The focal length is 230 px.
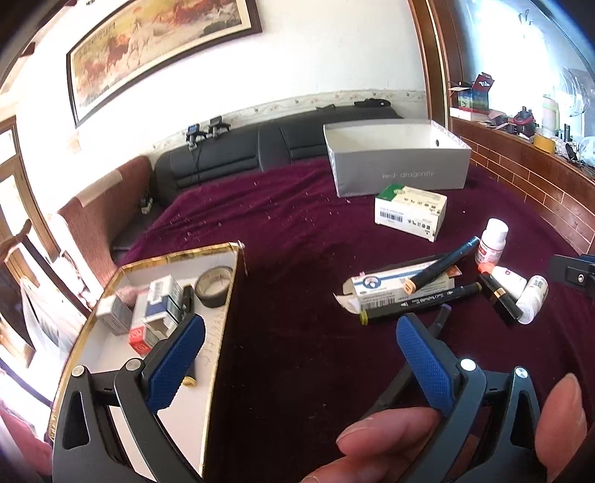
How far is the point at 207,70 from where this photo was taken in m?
1.14

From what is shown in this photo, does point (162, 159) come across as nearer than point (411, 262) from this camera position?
No

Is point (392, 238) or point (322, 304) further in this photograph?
point (392, 238)

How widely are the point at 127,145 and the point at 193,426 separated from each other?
208.3 centimetres

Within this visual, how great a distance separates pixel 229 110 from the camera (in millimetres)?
1353

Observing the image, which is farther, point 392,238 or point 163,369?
point 392,238

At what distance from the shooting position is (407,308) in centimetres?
19.5

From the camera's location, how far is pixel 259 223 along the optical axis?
1.307 feet

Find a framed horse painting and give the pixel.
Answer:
[156,48]

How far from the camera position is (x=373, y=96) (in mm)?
1335

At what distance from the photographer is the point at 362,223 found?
0.34 meters

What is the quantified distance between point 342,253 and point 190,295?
0.20 metres

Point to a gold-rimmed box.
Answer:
[219, 334]

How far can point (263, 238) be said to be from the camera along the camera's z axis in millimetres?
357

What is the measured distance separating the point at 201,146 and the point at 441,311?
1562 mm

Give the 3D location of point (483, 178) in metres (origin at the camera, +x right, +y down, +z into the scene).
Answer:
(0.451, -0.177, 0.399)

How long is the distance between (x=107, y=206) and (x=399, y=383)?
154.1cm

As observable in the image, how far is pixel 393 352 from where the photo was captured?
6.92 inches

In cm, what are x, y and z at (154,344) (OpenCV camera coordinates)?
(-16.1, 10.5, 20.1)
